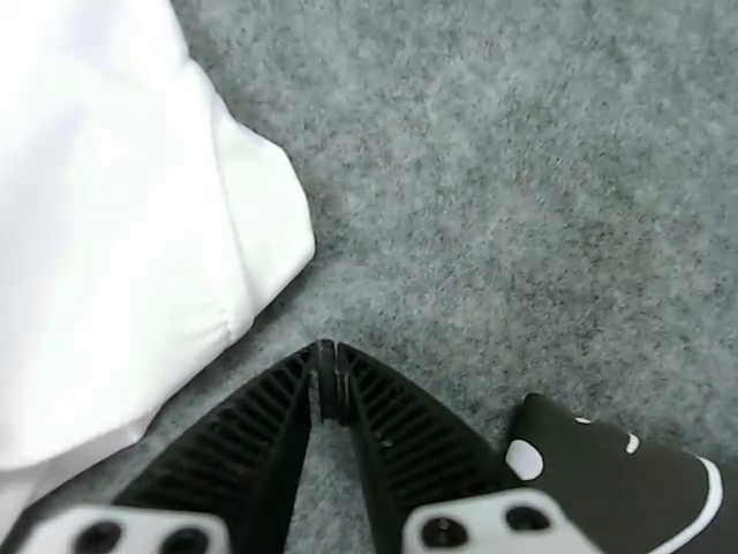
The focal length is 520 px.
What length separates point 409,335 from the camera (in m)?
0.160

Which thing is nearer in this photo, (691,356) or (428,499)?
(428,499)

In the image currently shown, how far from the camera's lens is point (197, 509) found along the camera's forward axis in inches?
3.19

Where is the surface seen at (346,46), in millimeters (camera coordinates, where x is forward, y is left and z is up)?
(155, 3, 66)

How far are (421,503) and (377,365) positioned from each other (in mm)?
44

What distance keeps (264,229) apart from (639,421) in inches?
5.29

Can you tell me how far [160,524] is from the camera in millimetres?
74

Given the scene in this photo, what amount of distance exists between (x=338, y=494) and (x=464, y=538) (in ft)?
0.302

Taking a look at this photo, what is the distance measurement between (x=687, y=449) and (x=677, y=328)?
40 millimetres

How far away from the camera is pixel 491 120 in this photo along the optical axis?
16.3 centimetres

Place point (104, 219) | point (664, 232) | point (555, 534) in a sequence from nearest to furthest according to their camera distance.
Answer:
point (555, 534) < point (104, 219) < point (664, 232)

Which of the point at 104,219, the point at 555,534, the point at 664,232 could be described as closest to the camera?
the point at 555,534

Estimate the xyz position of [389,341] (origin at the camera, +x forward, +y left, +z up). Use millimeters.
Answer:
(159, -10, -21)

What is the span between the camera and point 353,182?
0.157m

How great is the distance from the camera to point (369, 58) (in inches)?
6.17

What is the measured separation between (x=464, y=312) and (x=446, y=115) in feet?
0.198

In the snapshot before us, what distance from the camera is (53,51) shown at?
0.435ft

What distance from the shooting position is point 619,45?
16.8cm

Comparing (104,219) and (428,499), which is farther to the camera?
(104,219)

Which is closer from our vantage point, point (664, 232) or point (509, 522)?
point (509, 522)

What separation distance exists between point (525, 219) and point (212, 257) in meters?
0.096

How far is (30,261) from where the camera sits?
133 millimetres

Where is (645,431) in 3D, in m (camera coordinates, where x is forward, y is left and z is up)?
(0.171, -0.094, -0.052)
